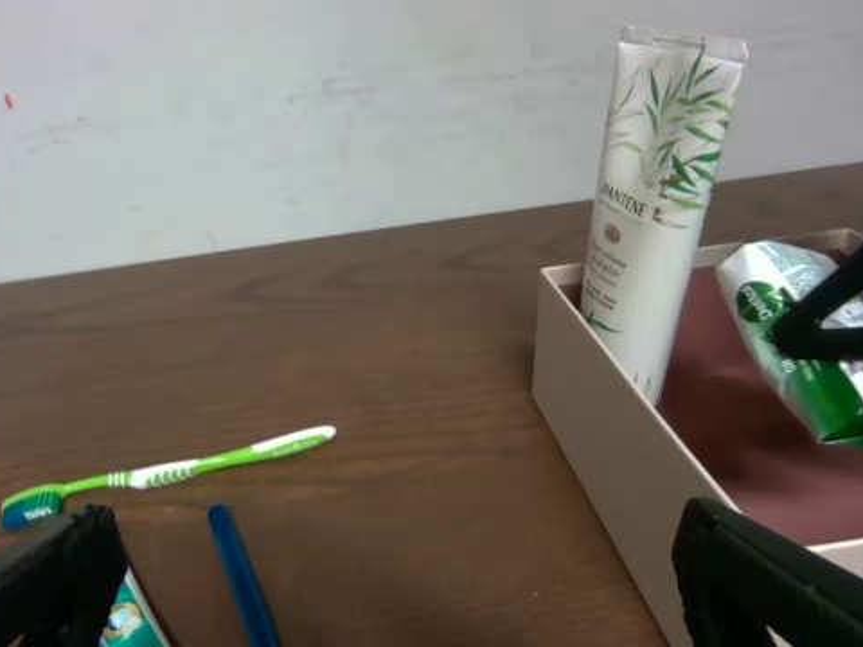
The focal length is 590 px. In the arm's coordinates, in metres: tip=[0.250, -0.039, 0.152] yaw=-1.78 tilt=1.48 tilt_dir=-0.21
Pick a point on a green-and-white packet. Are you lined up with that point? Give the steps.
Green-and-white packet: pixel (820, 381)
Spot straight below the gripper: below the picture
Gap right in the picture ≈ 0.150 m
Gap up in the picture ≈ 0.097 m
Picture right, in the arm's axes = (cos(yaw), sin(yaw)) = (cos(-1.78), sin(-1.78)) = (-0.208, -0.978)
Picture up, in the arm's axes = (-sin(yaw), cos(yaw)) = (0.978, -0.208)
Move = gap right × picture right + gap up × picture up = 0.150 × (-0.208, -0.978) + 0.097 × (0.978, -0.208) = (0.064, -0.167) m
New position = tip + move = (0.250, -0.039) + (0.064, -0.167) = (0.314, -0.206) m
Length of the move = √(0.064² + (-0.167)²) = 0.179 m
Lined up (within 0.02 m)? 0.179 ≥ 0.02, so no
